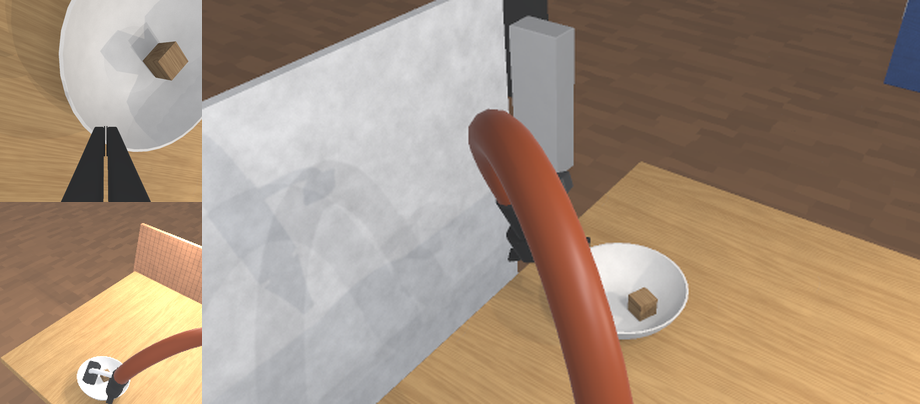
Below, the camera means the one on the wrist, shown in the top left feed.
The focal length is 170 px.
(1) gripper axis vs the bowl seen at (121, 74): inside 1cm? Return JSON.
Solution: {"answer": false}
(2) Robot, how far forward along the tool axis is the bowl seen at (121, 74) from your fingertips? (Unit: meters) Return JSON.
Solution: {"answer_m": 0.100}
